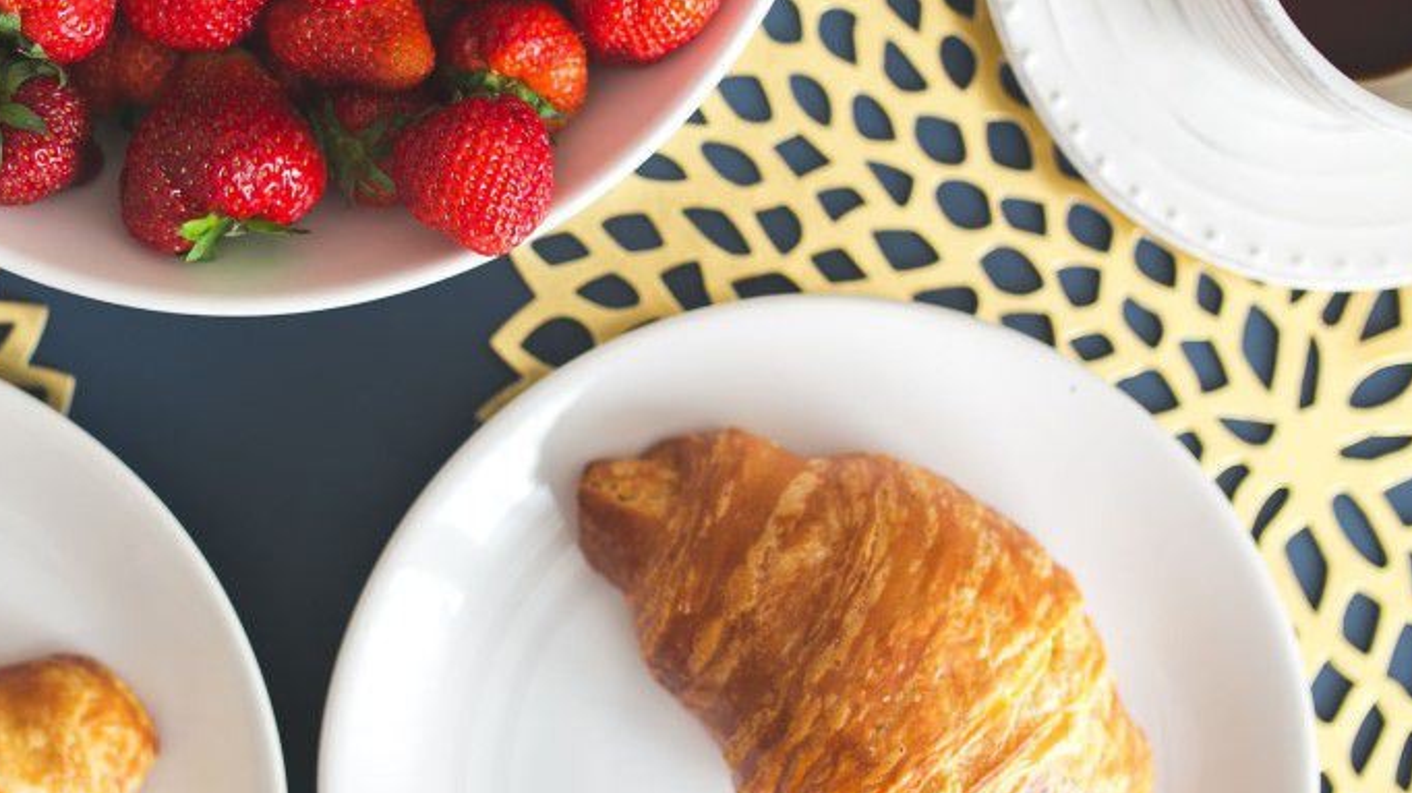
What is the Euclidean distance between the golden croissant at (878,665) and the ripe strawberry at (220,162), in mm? 158 mm
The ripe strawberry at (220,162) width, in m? About 0.035 m, judging by the image.
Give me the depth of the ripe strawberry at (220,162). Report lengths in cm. 34.0 cm from the camera.
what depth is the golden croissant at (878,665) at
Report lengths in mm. About 391 mm from the camera.
